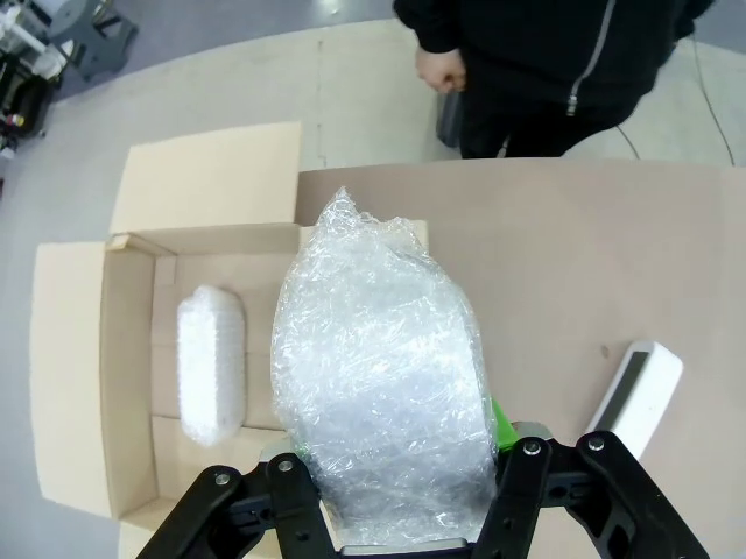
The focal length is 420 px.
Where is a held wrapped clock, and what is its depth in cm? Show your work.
Position in the image: (379, 373)
Endpoints: (271, 373), (482, 358)
Apparent span = sqrt((482 - 271)**2 + (373 - 358)**2) = 212 px
Physical span ~ 5.2 cm
Distance from the camera = focal length * physical span / apparent span = 420 * 5.2 / 212 = 10.3 cm
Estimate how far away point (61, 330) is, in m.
0.420
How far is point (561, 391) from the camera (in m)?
0.445
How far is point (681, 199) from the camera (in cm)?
45.0
